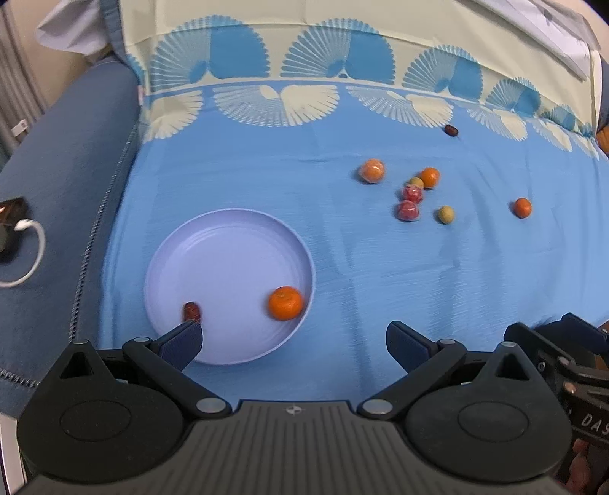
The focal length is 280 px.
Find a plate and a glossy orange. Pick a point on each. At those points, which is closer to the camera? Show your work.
Plate: pixel (225, 260), depth ≈ 34.4 cm
Glossy orange: pixel (286, 303), depth ≈ 29.3 cm
Comparison: 29.3 < 34.4
Closer: glossy orange
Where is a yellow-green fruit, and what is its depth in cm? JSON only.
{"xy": [445, 213], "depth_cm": 38.2}
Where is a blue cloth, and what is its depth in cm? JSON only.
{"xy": [474, 275], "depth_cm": 34.0}
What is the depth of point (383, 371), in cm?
28.0
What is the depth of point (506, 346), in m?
0.079
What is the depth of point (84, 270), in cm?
28.7
